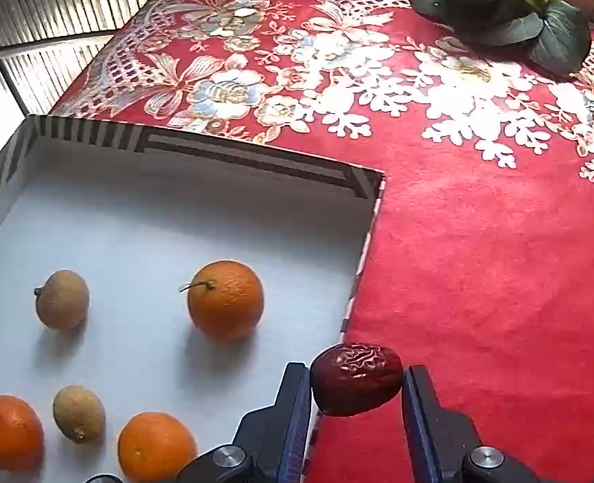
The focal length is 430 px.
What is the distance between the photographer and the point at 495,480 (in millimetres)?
64

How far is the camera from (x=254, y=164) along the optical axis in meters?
0.203

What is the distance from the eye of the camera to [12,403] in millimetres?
146

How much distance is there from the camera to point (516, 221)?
21.0cm

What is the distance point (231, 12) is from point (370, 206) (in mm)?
245

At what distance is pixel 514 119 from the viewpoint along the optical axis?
25.0cm

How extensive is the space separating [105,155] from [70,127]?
3.0 cm

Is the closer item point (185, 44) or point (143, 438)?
point (143, 438)

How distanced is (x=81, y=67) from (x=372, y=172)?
910 millimetres

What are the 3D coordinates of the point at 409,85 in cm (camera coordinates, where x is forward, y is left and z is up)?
(26.8, -7.3, 10.7)

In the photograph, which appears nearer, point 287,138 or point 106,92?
point 287,138

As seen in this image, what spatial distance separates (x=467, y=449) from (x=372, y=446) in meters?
0.089

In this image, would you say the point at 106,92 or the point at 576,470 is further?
the point at 106,92

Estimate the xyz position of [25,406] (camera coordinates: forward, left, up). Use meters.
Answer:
(0.152, 0.125, -0.069)

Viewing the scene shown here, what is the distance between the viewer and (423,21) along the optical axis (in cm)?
31.7

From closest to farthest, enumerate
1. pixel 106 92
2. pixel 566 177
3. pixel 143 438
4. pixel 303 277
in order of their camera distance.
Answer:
pixel 143 438
pixel 303 277
pixel 566 177
pixel 106 92

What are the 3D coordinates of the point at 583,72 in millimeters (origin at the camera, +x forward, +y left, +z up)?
(287, -241, 155)

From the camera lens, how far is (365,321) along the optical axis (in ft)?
0.606

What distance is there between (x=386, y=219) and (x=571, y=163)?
139 millimetres

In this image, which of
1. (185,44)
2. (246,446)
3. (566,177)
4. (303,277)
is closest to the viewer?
(246,446)

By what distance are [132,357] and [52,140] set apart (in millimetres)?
155

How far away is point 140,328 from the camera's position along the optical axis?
7.32 inches

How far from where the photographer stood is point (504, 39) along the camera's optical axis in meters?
0.278
